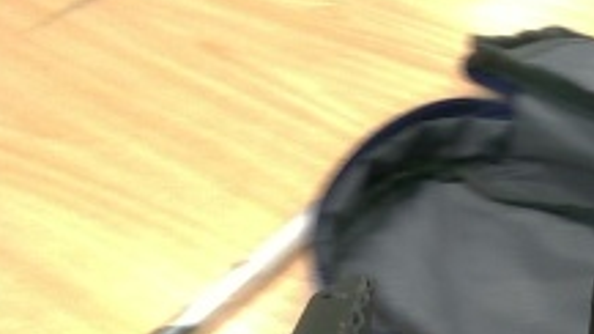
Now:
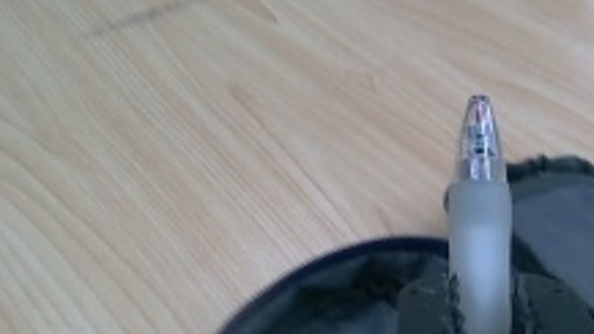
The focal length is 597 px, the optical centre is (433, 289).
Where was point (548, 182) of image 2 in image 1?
[543, 45]
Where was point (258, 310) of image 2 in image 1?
[341, 183]
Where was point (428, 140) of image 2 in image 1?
[410, 49]
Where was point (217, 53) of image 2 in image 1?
[174, 18]
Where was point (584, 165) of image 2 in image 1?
[566, 32]
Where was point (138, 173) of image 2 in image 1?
[141, 135]
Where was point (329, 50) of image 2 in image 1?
out of view
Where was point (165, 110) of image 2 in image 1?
[144, 77]
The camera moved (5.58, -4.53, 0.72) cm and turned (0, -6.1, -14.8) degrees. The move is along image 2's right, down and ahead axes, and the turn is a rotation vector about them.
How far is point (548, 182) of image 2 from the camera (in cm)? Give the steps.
Match in image 1: (543, 45)
Lens distortion: small
Without the rotation = (543, 45) rotated by (0, 6.1, 14.8) degrees = (671, 83)
Disparity in x = 671 - 548 = 123 px
Pixels from centre = 671 - 433 = 238 px
Depth = (focal length * move right - pixels from centre * move ahead) / disparity = (597 * 5.58 - 238 * 0.72) / 123 = (3331.26 - 171.36) / 123 = 3159.9 / 123 = 25.7 cm
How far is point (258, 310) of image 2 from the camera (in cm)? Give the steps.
Match in image 1: (341, 183)
Lens distortion: small
Without the rotation = (341, 183) rotated by (0, 6.1, 14.8) degrees = (434, 172)
Disparity in x = 434 - 258 = 176 px
Pixels from centre = 434 - 433 = 1 px
Depth = (focal length * move right - pixels from centre * move ahead) / disparity = (597 * 5.58 - 1 * 0.72) / 176 = (3331.26 - 0.72) / 176 = 3330.54 / 176 = 18.9 cm
